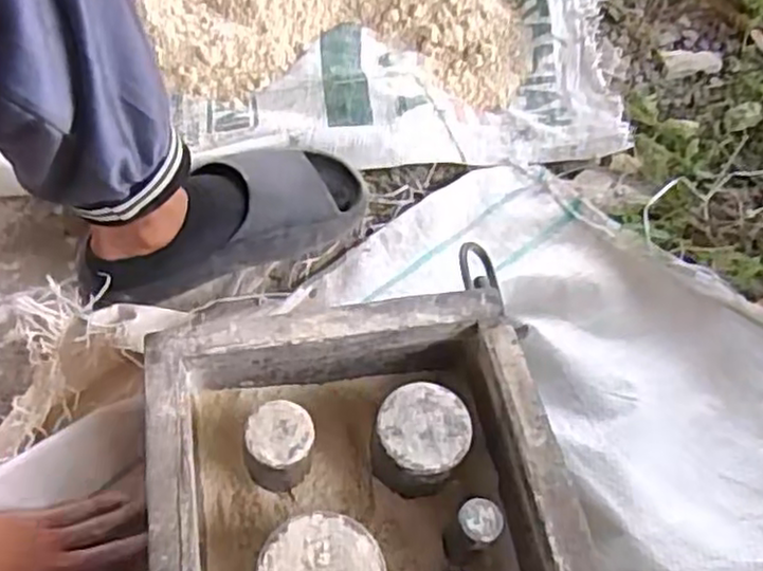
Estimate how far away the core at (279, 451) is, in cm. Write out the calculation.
Opposite edges: (279, 399), (279, 492)
True size ≈ 6.1 cm
Size in pixels = 492 - 399 = 93 px
Focal length ≈ 740 px
Distance from the camera = focal length * true size / size in pixels = 740 * 6.1 / 93 = 48.5 cm
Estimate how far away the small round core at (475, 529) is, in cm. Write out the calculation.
Opposite edges: (448, 529), (504, 529)
True size ≈ 3.5 cm
Size in pixels = 504 - 448 = 56 px
Distance from the camera = focal length * true size / size in pixels = 740 * 3.5 / 56 = 46.2 cm
